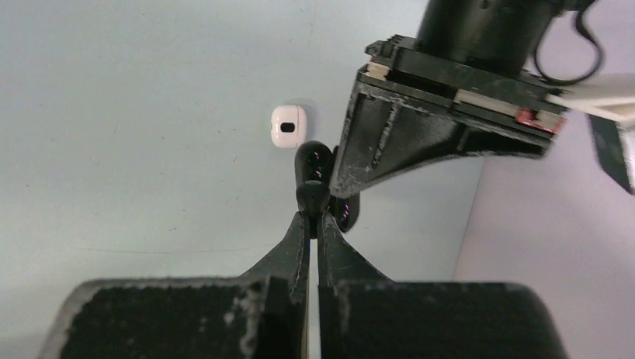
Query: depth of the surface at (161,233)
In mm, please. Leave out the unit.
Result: 392
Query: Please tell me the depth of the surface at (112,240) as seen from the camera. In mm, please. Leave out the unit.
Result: 369
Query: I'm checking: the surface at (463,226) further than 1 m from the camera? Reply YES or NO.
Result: NO
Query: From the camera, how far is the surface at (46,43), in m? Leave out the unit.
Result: 0.308
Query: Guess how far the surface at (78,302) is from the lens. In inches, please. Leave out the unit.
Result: 1.4
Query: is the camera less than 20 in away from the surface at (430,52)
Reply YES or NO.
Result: YES
